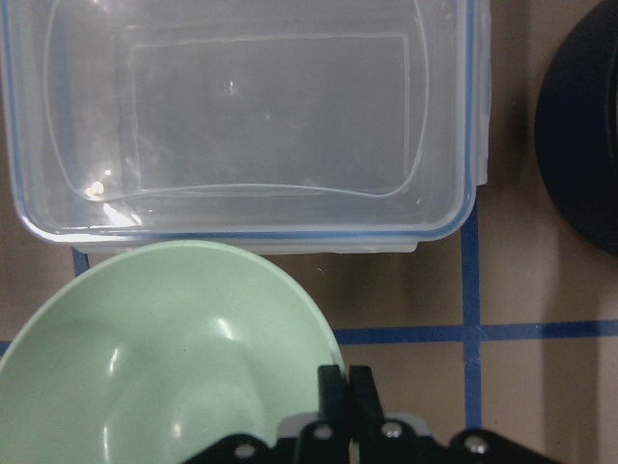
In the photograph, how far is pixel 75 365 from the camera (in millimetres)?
192

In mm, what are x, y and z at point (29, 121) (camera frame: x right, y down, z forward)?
(-129, -51, 204)

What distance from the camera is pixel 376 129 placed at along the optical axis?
0.864ft

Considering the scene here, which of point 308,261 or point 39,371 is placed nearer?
point 39,371

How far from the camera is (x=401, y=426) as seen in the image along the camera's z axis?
114 mm

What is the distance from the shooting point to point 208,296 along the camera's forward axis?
200 millimetres

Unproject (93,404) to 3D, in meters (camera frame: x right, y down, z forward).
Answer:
(-0.097, 0.076, 0.199)

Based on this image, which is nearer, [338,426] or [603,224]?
[338,426]

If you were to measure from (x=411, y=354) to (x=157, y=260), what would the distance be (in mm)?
167

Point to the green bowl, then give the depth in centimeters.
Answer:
(184, 357), 21.2 centimeters

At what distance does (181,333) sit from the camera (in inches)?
8.22

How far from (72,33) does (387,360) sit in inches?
10.81

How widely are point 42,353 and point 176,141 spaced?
0.461 ft

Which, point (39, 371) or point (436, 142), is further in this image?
point (436, 142)

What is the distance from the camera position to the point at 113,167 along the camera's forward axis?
27.6 cm

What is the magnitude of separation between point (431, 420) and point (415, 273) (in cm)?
9.4

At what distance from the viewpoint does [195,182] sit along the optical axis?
274 millimetres

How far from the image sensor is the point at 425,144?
262mm
